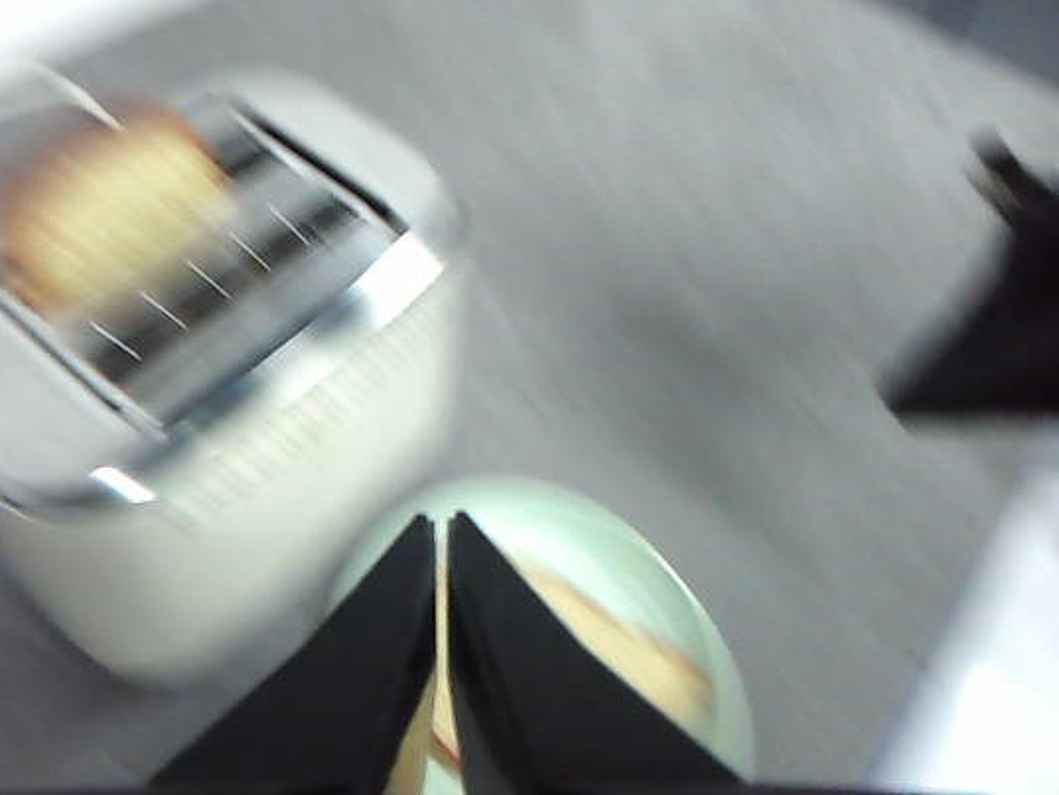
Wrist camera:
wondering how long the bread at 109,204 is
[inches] Roughly 4.0 inches.
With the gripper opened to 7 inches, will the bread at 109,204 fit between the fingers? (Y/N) Y
